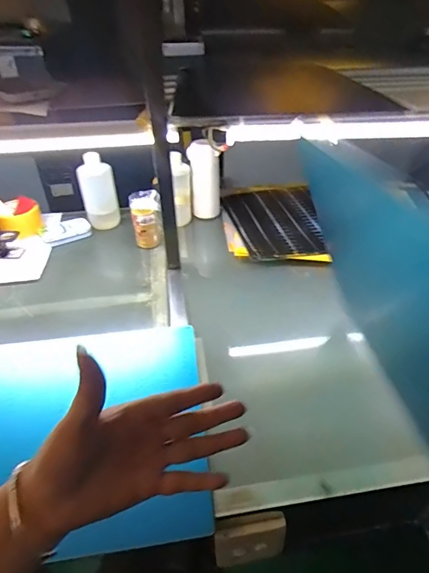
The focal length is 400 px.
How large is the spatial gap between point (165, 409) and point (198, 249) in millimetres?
780

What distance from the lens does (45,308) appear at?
75.1cm

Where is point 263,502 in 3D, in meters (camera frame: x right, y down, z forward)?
(0.057, 0.250, 0.459)

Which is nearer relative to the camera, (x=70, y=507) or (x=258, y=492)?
(x=70, y=507)

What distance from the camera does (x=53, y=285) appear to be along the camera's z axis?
0.838 m

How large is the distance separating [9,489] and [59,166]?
152.5cm

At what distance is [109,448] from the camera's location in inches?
11.65

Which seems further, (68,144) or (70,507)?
(68,144)

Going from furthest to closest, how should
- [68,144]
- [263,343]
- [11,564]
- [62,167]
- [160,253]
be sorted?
[62,167] > [68,144] > [263,343] > [160,253] > [11,564]

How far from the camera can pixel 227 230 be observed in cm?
96.1

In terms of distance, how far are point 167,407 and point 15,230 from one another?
71.0 centimetres

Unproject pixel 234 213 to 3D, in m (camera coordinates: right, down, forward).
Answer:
(0.049, -0.179, 1.000)

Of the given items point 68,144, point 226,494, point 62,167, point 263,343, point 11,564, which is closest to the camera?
point 11,564

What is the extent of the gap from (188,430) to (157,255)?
601 millimetres

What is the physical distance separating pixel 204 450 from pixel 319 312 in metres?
0.689

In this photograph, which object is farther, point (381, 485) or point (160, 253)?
point (160, 253)

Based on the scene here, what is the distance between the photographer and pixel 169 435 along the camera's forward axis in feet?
1.063

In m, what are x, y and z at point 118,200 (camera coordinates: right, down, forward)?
(-0.232, -0.209, 0.997)

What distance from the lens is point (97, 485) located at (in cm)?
29.4

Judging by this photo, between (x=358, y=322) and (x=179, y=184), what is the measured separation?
0.520 m

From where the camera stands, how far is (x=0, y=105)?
0.654 m

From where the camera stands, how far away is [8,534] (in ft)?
0.941

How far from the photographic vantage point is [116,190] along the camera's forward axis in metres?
0.962
